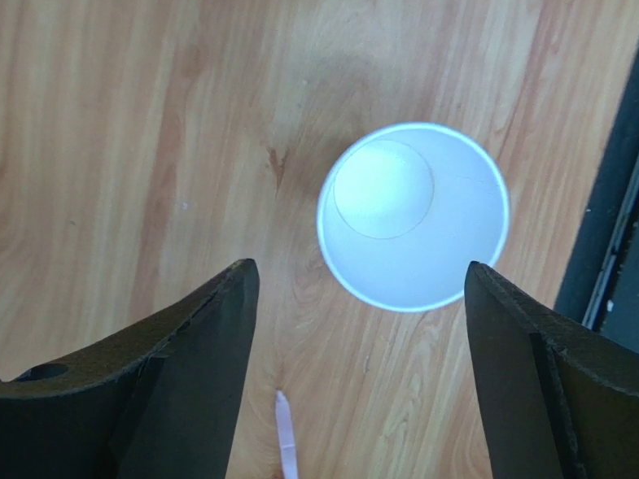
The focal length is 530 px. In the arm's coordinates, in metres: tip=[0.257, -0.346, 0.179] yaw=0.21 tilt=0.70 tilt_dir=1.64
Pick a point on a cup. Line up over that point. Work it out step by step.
Cup: pixel (412, 204)
Spot straight below the gripper: (329, 189)
Gap right in the picture ≈ 0.052 m
Gap up in the picture ≈ -0.010 m
Picture right, in the arm's axes = (cos(yaw), sin(yaw)) = (cos(0.21), sin(0.21)) = (0.978, 0.208)
Picture up, in the arm's axes = (-sin(yaw), cos(yaw)) = (-0.208, 0.978)
Move = gap right * picture right + gap up * picture up = 0.052 * (0.978, 0.208) + (-0.010) * (-0.208, 0.978) = (0.053, 0.001) m
Target = tip + move = (0.257, -0.346) + (0.053, 0.001) = (0.310, -0.345) m
Length of the move = sqrt(0.053^2 + 0.001^2) = 0.053 m
Lined up to begin with (within 0.02 m)? 0.053 >= 0.02, so no
